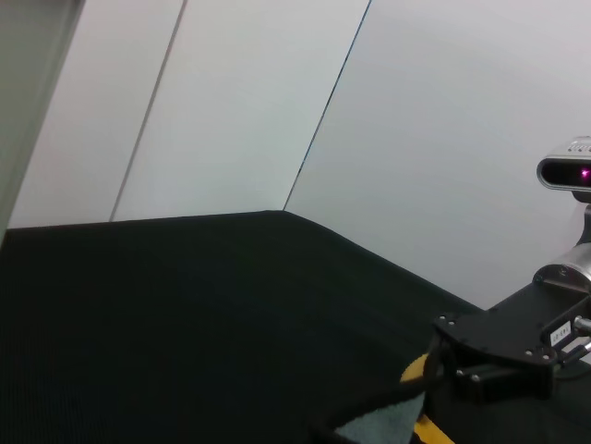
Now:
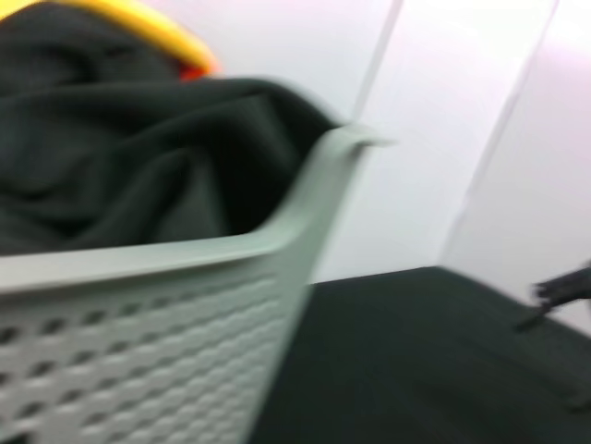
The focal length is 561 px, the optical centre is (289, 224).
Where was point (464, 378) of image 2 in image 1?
[289, 316]
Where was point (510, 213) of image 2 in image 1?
[353, 157]
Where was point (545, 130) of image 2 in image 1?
[388, 73]
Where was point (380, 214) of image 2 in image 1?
[219, 148]
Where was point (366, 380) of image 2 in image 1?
[178, 319]
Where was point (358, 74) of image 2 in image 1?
out of view
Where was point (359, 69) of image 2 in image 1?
out of view
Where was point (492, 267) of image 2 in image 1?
[335, 212]
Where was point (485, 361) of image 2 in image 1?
[314, 300]
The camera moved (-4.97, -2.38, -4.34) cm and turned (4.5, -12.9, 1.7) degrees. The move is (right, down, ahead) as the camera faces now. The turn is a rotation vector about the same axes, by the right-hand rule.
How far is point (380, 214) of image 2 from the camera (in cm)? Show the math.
In image 1: (219, 148)
Lens distortion: small
Without the rotation = (219, 148) rotated by (-4.5, 12.9, -1.7) degrees = (344, 193)
Disparity in x = 344 − 380 = -36 px
Pixels from centre = 344 − 289 = 55 px
Depth = (focal length × move right − pixels from centre × move ahead) / disparity = (561 × (-4.97) − 55 × (-4.34)) / (-36) = (-2788.17 − (-238.7)) / (-36) = -2549.47 / (-36) = 70.8 cm
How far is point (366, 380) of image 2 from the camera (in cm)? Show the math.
In image 1: (178, 319)
Lens distortion: small
Without the rotation = (178, 319) rotated by (-4.5, 12.9, -1.7) degrees = (309, 364)
Disparity in x = 309 − 366 = -57 px
Pixels from centre = 309 − 289 = 20 px
Depth = (focal length × move right − pixels from centre × move ahead) / disparity = (561 × (-4.97) − 20 × (-4.34)) / (-57) = (-2788.17 − (-86.8)) / (-57) = -2701.37 / (-57) = 47.4 cm
